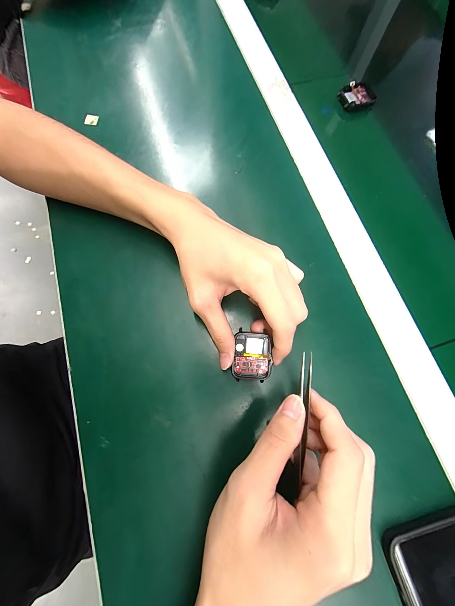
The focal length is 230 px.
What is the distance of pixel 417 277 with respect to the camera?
1.23m

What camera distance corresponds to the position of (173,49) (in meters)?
0.33

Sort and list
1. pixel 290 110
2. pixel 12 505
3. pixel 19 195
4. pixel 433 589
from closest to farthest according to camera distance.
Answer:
pixel 433 589 < pixel 12 505 < pixel 290 110 < pixel 19 195

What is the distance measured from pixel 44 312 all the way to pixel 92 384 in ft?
3.41

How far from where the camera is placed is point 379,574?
182mm

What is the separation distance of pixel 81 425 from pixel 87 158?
0.25 meters

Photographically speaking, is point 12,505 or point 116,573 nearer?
point 116,573

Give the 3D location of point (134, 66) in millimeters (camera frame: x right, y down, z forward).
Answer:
(-132, -338, 323)

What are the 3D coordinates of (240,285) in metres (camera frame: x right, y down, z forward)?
(0.010, -0.014, 0.178)

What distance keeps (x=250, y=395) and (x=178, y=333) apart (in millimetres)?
91

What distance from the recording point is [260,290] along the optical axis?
17.2cm

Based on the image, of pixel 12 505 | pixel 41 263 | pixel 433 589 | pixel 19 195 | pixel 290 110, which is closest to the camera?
pixel 433 589

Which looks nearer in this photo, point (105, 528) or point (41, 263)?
point (105, 528)

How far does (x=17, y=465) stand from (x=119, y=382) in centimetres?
17.3

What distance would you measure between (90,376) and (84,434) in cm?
5.0

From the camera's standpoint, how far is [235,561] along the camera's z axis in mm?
127

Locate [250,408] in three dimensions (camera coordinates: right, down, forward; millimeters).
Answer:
(21, 97, 208)

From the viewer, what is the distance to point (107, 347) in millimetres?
220

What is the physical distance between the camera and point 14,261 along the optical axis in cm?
104.4

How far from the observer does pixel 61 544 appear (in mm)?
310

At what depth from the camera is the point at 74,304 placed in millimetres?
232

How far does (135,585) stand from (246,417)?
0.15 meters

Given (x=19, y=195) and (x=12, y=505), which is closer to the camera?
(x=12, y=505)
